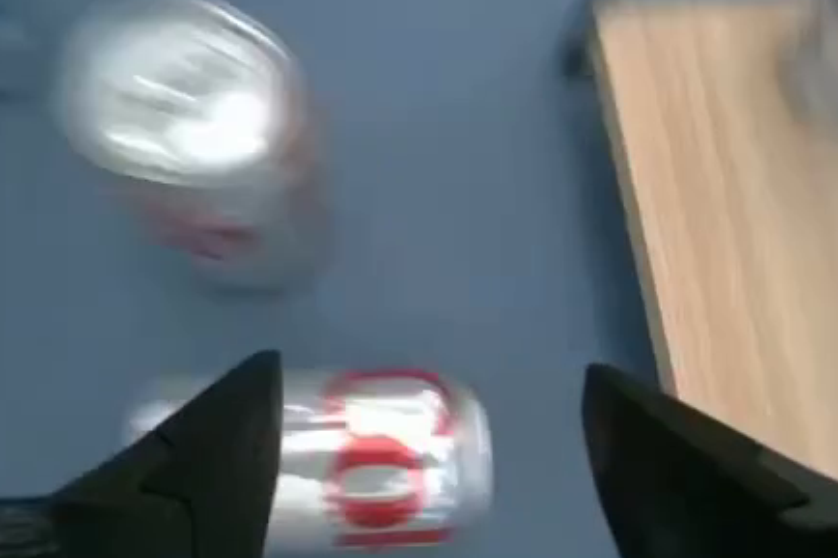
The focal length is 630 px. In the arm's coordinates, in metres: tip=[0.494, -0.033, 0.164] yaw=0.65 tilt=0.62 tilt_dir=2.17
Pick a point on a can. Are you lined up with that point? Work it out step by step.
Can: pixel (360, 458)
Going straight down, the gripper lands at: (405, 422)
Error right in the image ≈ -0.015 m
Error up in the image ≈ -0.011 m
Image right, in the arm's axes = (cos(yaw), sin(yaw)) = (cos(0.65), sin(0.65)) = (0.796, 0.605)
Image up, in the arm's axes = (-sin(yaw), cos(yaw)) = (-0.605, 0.796)
Move = error right × image right + error up × image up = -0.015 × (0.796, 0.605) + (-0.011) × (-0.605, 0.796) = (-0.005, -0.018) m
Target = tip + move = (0.494, -0.033) + (-0.005, -0.018) = (0.489, -0.051) m
Distance to move = √((-0.005)² + (-0.018)²) = 0.019 m
Lined up (within 0.02 m)? 0.019 < 0.02, so yes
